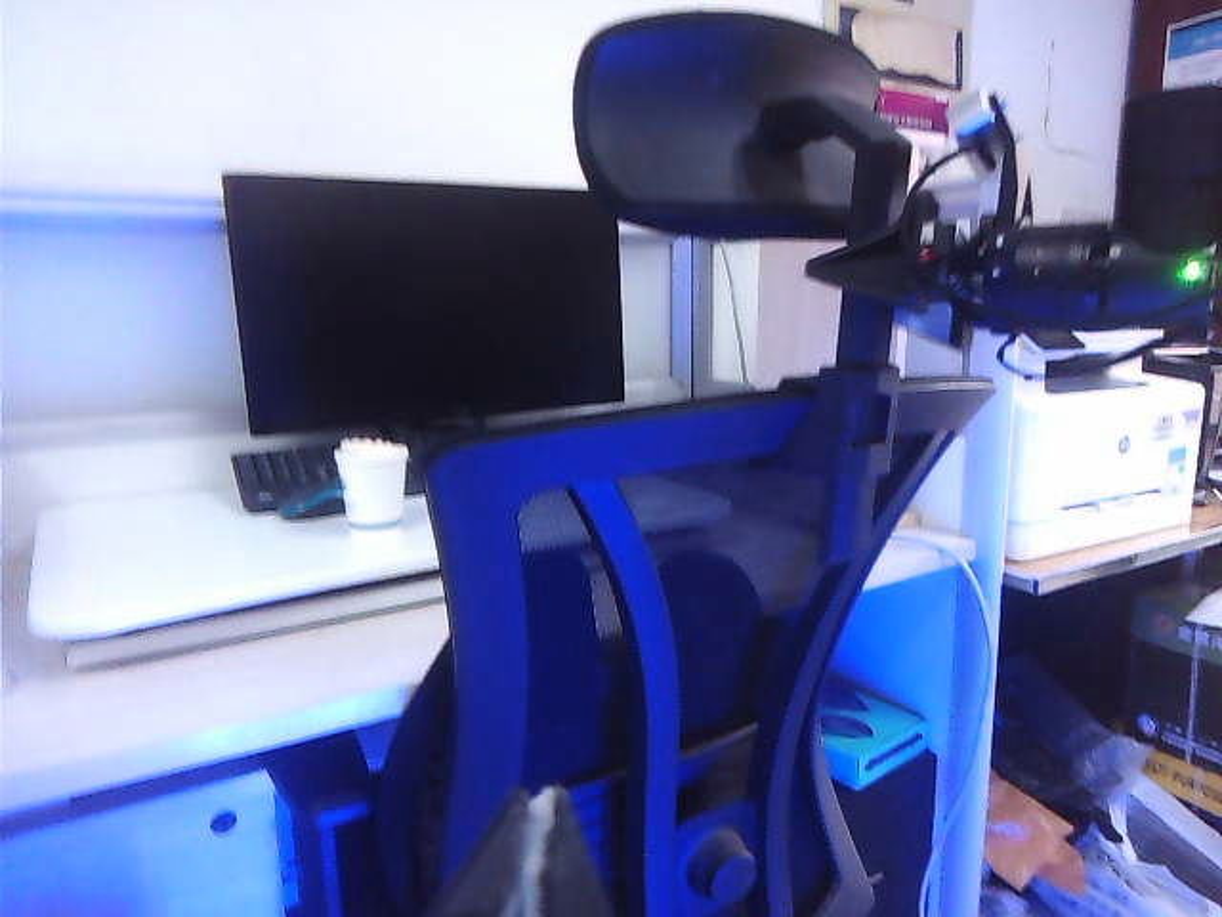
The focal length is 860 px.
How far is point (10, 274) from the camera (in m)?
1.06
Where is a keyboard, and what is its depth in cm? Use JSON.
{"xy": [287, 472], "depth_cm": 111.0}
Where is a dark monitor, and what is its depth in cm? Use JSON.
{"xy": [422, 298], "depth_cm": 121.4}
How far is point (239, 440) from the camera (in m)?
1.21
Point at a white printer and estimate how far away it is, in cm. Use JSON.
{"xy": [1108, 459], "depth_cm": 127.2}
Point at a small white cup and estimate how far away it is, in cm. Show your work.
Pixel: (373, 480)
Endpoints: (371, 438), (371, 526)
Size in the image = 526 - 438 = 88 px
Real size ≈ 9.6 cm
Distance from the camera = focal length * real size / size in the image = 860 * 9.6 / 88 = 93.8 cm
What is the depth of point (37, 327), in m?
1.09
